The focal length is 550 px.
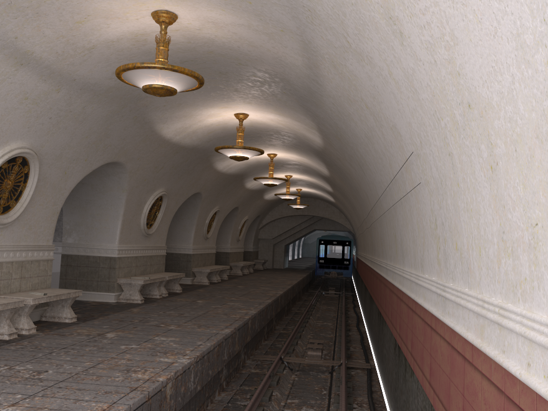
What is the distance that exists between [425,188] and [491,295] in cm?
172

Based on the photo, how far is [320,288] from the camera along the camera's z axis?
29.7m

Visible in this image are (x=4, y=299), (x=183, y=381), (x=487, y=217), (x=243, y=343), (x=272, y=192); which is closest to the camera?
(x=487, y=217)

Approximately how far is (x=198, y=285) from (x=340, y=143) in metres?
9.30

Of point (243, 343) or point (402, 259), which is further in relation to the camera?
point (243, 343)

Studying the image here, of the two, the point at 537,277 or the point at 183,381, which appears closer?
the point at 537,277

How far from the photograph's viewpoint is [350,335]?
15.6 metres

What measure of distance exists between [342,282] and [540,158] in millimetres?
36095

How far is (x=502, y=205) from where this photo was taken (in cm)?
233

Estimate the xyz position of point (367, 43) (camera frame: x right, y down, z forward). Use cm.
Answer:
(68, -118, 404)

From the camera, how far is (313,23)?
193 inches

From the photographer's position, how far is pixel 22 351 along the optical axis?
6.56m

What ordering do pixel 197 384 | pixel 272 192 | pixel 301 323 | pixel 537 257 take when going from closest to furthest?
1. pixel 537 257
2. pixel 197 384
3. pixel 301 323
4. pixel 272 192

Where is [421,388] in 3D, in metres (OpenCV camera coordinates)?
(1.43, 1.78, 5.38)

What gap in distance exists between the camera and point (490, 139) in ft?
7.72

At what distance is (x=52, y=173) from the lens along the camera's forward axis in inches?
344

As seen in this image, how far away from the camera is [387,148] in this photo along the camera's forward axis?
18.5ft

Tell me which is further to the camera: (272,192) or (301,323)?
(272,192)

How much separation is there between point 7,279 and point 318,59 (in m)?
5.60

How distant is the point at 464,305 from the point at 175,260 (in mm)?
15619

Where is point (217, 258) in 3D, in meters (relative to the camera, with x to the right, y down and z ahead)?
(-2.45, 2.28, 23.94)

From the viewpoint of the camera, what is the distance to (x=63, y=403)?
4650 mm

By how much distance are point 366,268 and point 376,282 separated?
506cm
